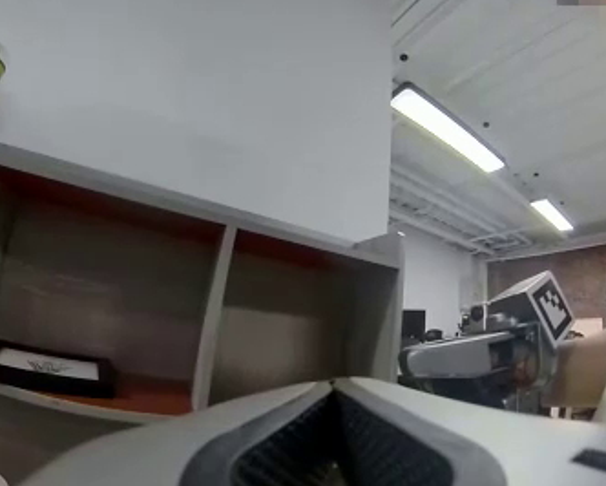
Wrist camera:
Which sits closer to the camera, the spot at column 218, row 169 or the spot at column 546, row 234, in this frame?
The spot at column 218, row 169
Now find how far the spot at column 546, row 234 is from the spot at column 313, row 178. [inches]
189.2 inches
Determine the additional camera distance of the spot at column 464, row 190 over the spot at column 546, row 125. [inches]
47.4 inches
i need the depth for the spot at column 95, row 368
[inches]
10.6 inches
